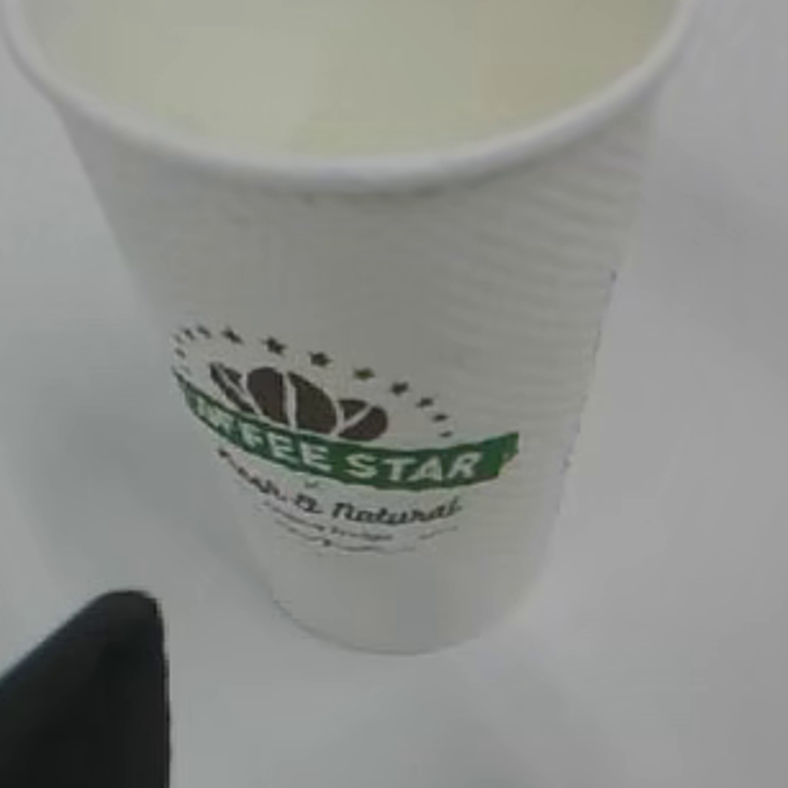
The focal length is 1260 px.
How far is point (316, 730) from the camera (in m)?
0.212
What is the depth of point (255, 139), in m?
0.210
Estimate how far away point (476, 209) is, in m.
0.141
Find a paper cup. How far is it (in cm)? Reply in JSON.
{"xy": [350, 65], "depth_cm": 21.1}
